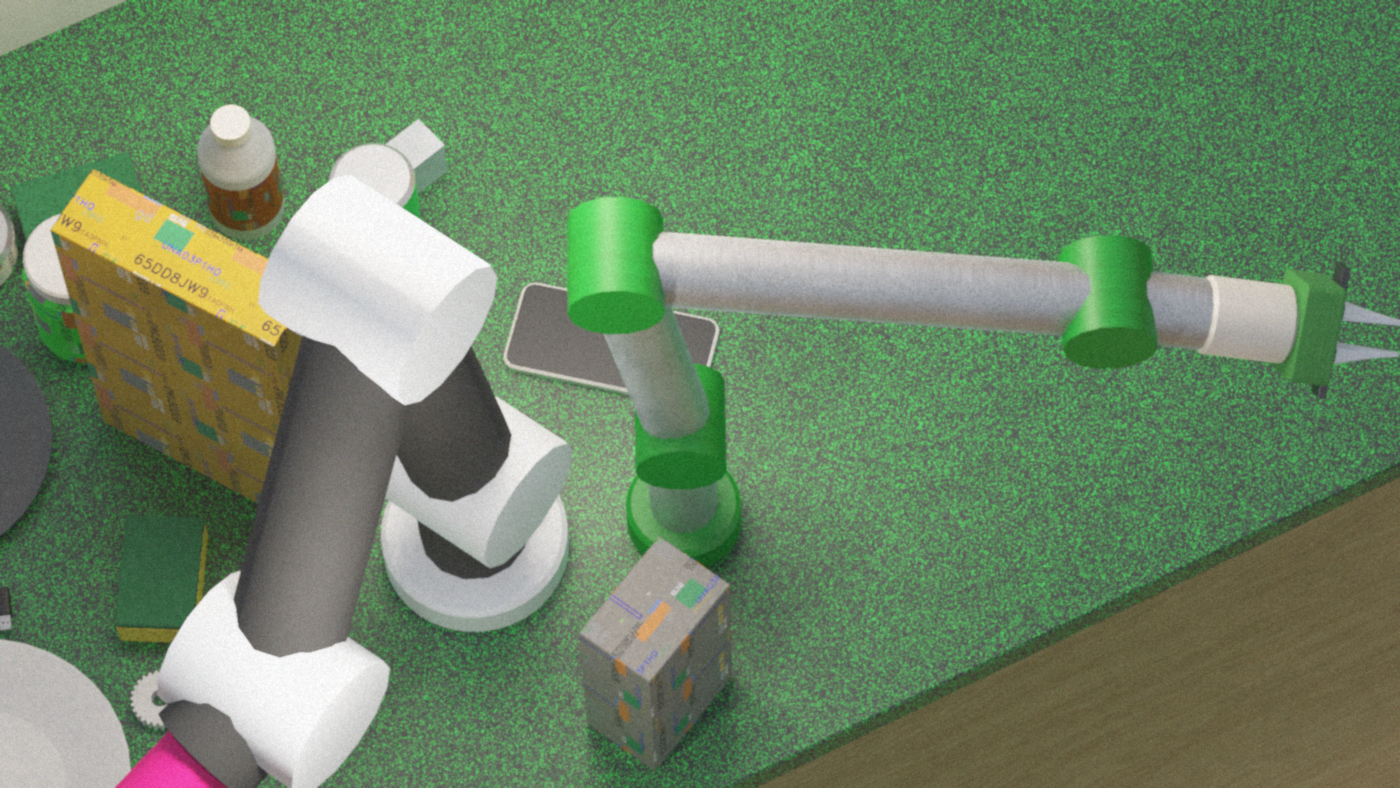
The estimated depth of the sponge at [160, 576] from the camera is 3.80 m.
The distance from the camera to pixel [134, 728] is 3.78 m.
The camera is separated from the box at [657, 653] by 3.61 m.
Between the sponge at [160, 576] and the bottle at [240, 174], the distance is 0.32 m.
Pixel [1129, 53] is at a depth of 4.02 m.
